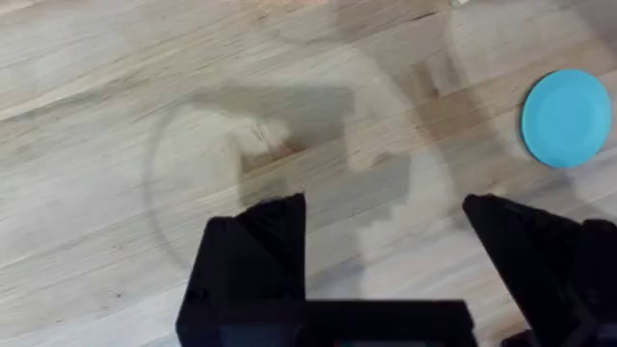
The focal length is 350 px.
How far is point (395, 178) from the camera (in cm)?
40.5
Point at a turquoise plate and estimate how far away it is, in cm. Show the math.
Position in the image: (566, 116)
Opposite edges: (566, 69), (566, 167)
Apparent size = 167 - 69 = 98 px
Real size: about 11.4 cm
Depth = focal length * real size / apparent size = 350 * 11.4 / 98 = 40.7 cm
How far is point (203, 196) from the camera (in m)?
0.383
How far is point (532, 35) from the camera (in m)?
0.404
